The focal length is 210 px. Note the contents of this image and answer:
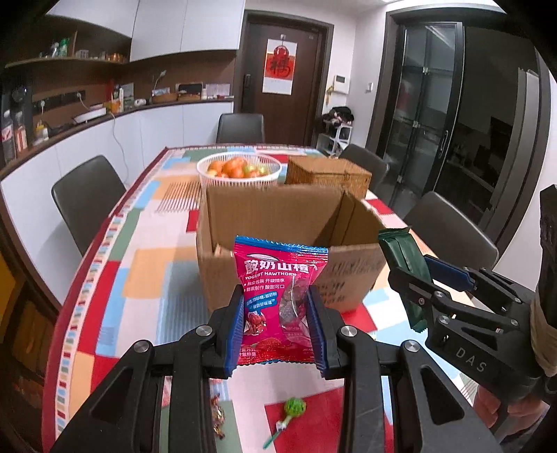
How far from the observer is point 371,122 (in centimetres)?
166.6

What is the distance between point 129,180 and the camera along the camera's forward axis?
1.391m

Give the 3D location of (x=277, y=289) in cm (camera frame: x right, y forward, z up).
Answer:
(0.1, 11.3, -2.8)

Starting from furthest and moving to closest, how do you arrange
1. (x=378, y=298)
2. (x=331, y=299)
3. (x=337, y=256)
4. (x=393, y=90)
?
(x=393, y=90) → (x=378, y=298) → (x=331, y=299) → (x=337, y=256)

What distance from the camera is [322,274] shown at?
0.764ft

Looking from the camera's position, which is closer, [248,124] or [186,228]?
[186,228]

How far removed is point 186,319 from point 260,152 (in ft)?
2.968

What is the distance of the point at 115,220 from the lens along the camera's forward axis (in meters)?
0.434

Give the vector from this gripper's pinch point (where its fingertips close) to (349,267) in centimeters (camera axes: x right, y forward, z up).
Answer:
(8.5, 10.5, 0.0)

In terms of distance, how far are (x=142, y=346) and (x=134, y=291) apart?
31.0 cm

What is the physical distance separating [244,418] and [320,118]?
2.517m

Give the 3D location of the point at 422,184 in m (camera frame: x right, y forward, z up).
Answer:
(1.132, 1.340, 0.407)

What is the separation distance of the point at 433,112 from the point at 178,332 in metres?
1.832

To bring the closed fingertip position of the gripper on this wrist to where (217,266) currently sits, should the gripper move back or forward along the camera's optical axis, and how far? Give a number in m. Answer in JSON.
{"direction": "forward", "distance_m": 0.064}

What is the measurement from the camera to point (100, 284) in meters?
0.294

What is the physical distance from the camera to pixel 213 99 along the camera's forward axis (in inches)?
62.87

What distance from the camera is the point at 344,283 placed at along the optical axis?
256mm

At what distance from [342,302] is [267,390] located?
0.161 metres

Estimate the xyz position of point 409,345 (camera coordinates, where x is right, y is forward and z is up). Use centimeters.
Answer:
(5.2, 6.4, -4.2)

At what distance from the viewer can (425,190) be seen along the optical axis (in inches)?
50.78

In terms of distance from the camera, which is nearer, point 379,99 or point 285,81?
point 379,99

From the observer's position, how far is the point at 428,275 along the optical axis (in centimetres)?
15.1

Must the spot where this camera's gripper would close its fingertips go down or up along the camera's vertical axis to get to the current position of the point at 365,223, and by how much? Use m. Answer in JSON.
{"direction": "up", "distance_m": 0.055}

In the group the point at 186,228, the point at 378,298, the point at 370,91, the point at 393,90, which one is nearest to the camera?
the point at 378,298

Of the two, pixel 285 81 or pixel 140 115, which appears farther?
pixel 285 81

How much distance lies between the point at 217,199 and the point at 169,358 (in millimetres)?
264

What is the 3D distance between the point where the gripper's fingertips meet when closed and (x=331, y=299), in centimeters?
17.2
